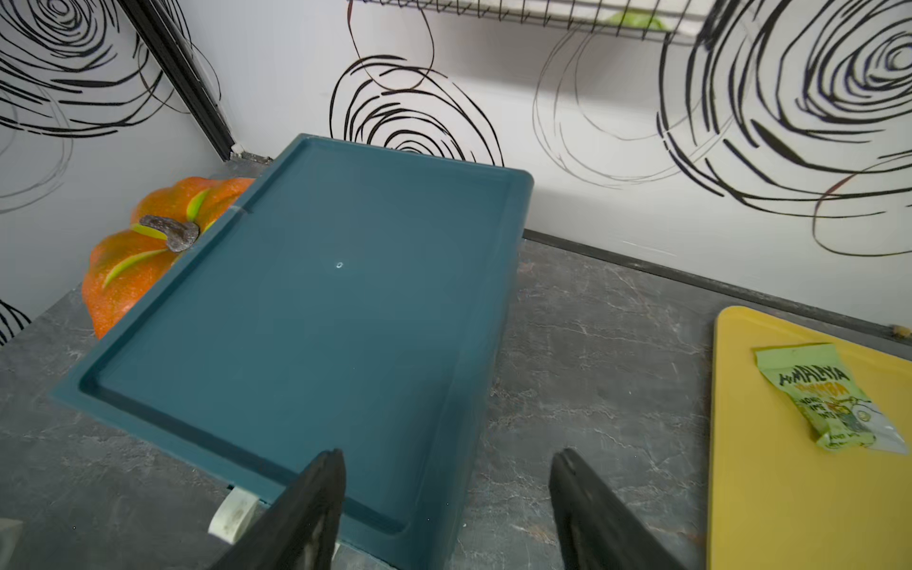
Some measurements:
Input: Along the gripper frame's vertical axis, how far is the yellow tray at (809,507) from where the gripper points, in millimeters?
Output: Down 205 millimeters
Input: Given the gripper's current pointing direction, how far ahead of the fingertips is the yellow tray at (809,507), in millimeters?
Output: 111 millimeters
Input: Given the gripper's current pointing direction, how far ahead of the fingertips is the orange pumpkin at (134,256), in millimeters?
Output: 235 millimeters
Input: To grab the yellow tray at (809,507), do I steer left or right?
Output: Right
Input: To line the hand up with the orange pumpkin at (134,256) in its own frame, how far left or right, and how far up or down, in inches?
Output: Left 12.5 inches; down 1.3 inches
